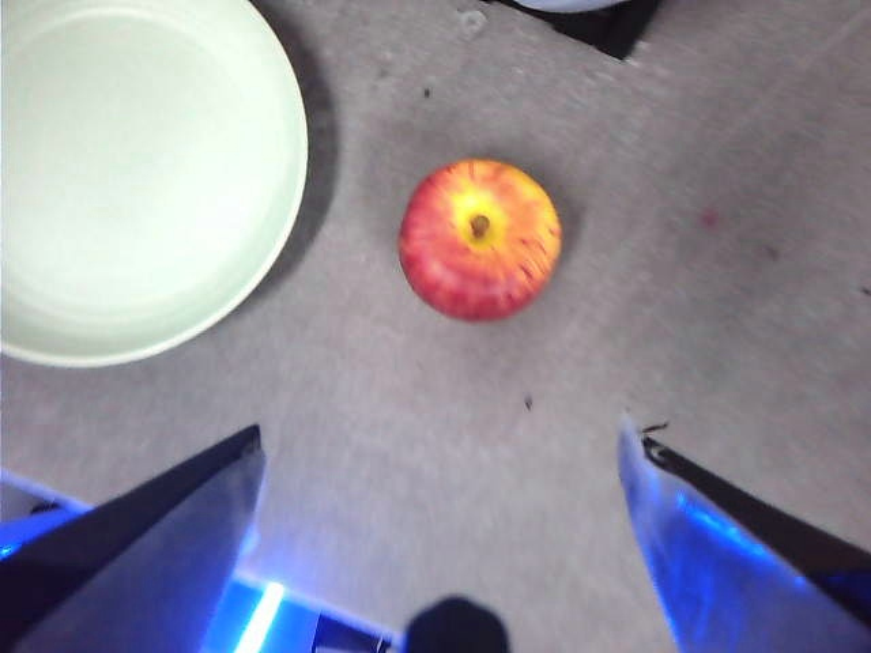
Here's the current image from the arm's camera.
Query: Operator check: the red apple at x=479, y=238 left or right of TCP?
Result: From what I can see, right.
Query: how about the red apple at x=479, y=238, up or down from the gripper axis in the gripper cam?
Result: Up, in its own frame.
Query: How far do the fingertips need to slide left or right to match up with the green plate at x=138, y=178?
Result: About 15.1 cm to the left.
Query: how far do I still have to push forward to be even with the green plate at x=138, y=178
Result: Still 19.4 cm.
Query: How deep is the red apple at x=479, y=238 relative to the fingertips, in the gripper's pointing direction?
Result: Close to 13.4 cm.
